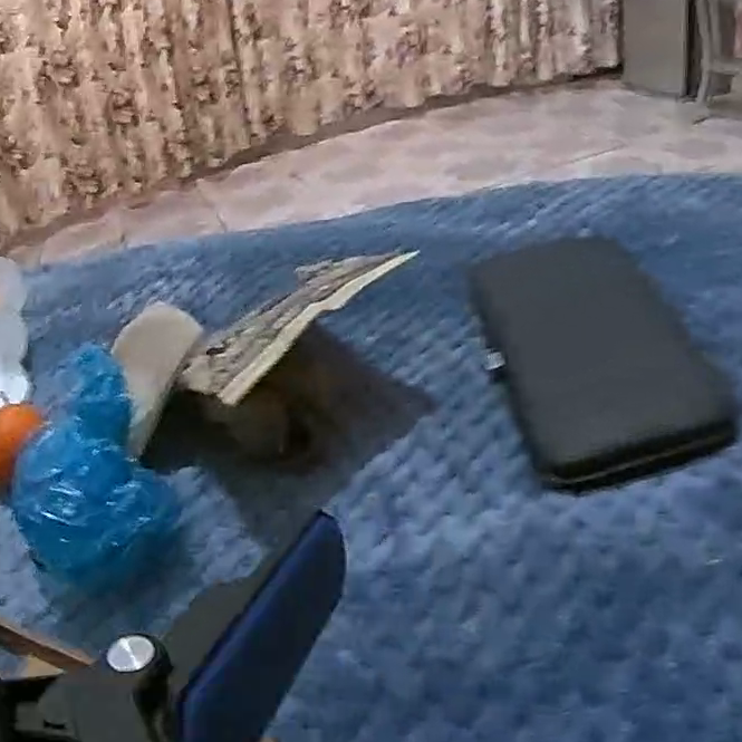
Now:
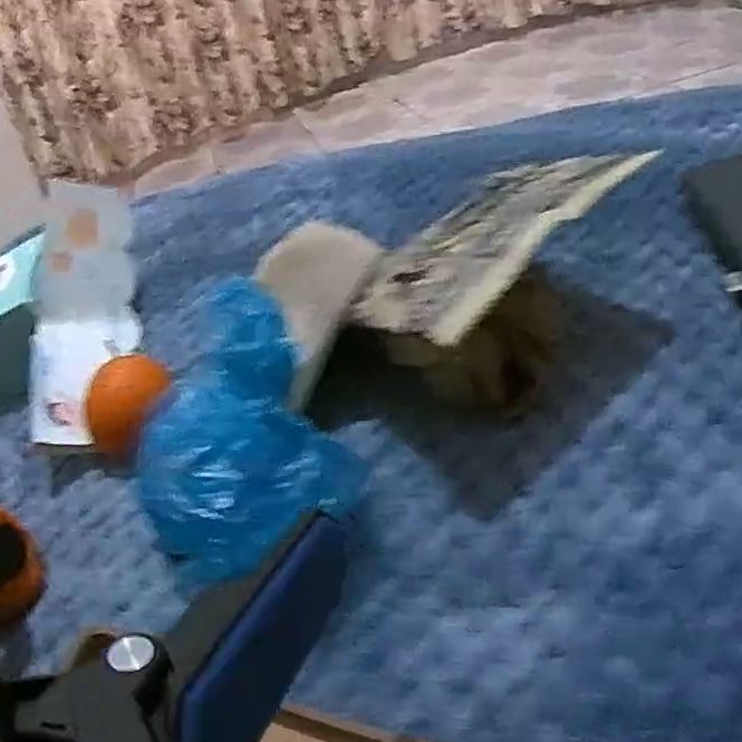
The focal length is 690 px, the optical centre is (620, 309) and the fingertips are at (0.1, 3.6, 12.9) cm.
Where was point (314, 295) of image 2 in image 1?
[153, 362]
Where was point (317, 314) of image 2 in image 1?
[156, 377]
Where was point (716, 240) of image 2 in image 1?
[487, 325]
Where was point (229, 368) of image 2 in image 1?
[81, 415]
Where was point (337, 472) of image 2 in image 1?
[153, 498]
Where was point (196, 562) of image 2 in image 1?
[52, 562]
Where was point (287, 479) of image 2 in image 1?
[115, 498]
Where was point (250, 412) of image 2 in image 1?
[92, 447]
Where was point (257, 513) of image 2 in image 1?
[91, 521]
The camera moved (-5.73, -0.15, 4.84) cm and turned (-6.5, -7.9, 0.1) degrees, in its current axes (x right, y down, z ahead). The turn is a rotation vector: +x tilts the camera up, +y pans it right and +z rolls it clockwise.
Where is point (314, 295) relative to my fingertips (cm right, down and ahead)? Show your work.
In image 1: (153, 362)
Lens distortion: too large to triangulate
Estimated depth ≈ 22.2 cm
Right of the camera ≈ -10.6 cm
Down from the camera ≈ -0.5 cm
Offset = (right, down, depth) − fingertips = (-10.6, -0.5, 22.2) − (0.1, 3.6, 12.9) = (-10.7, -4.1, 9.3) cm
Would the fingertips close on that exact spot? no
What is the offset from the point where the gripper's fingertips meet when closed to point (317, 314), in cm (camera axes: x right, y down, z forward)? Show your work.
In image 1: (156, 377)
Lens distortion: too large to triangulate
Estimated depth ≈ 21.9 cm
Right of the camera ≈ -10.3 cm
Down from the camera ≈ 0.2 cm
Offset = (right, down, depth) − fingertips = (-10.3, 0.2, 21.9) − (0.1, 3.6, 12.9) = (-10.4, -3.4, 9.0) cm
Would the fingertips close on that exact spot? no
